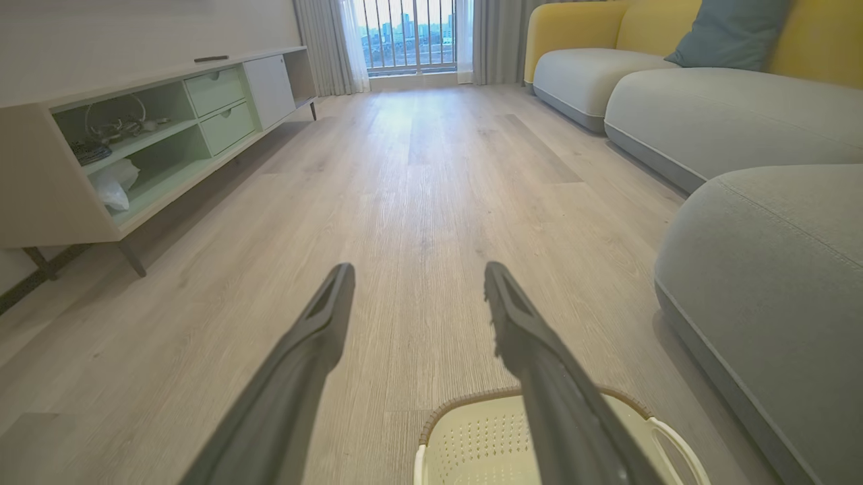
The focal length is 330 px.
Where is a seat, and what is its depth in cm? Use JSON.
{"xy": [776, 269], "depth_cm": 40.0}
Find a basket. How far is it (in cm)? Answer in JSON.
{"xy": [472, 438], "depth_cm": 46.4}
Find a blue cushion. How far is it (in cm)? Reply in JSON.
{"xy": [721, 29], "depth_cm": 139.7}
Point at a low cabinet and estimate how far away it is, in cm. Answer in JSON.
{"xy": [134, 134], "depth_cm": 99.7}
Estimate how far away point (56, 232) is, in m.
0.789
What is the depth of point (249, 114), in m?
1.532
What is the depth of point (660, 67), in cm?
157.8
